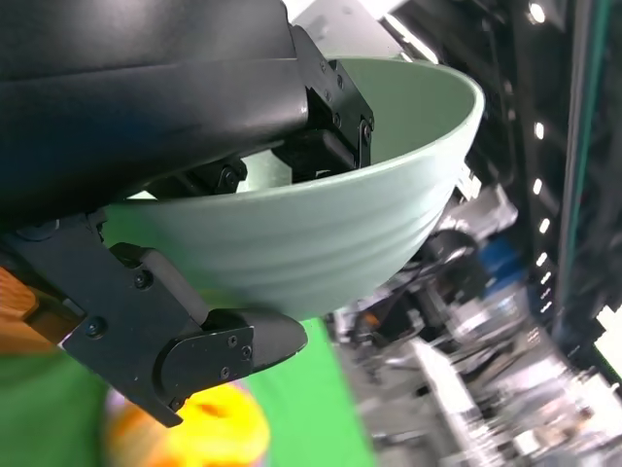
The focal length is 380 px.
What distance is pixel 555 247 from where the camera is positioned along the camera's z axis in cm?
542.9

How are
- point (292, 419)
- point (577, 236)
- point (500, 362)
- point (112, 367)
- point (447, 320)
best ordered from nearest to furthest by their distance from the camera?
point (112, 367)
point (292, 419)
point (447, 320)
point (500, 362)
point (577, 236)

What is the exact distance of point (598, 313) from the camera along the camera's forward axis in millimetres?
5323

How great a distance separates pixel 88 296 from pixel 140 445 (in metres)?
0.279

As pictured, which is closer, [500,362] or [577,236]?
[500,362]

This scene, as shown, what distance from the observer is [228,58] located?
2.67 inches

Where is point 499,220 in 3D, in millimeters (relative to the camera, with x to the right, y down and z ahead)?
(1298, -101, 2718)

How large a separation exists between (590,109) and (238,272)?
486.0 cm

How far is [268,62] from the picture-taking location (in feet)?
0.245

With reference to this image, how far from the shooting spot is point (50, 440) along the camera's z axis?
0.923ft

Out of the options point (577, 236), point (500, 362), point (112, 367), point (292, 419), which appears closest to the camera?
point (112, 367)

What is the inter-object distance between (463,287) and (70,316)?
3.838m

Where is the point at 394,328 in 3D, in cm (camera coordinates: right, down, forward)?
(68.6, 84.7, 343.7)

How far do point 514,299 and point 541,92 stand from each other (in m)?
2.908

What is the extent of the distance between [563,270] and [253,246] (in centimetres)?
642.1

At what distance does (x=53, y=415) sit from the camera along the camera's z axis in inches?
11.61

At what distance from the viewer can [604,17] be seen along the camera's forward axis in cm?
309.0

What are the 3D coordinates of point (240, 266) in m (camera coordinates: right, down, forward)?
(-0.020, 0.008, 0.097)

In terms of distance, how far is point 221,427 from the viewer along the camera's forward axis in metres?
0.351

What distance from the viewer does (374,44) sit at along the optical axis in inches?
49.42

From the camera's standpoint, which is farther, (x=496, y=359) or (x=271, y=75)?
(x=496, y=359)

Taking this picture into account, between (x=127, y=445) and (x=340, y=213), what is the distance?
298 millimetres

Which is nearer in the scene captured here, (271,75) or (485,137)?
(271,75)
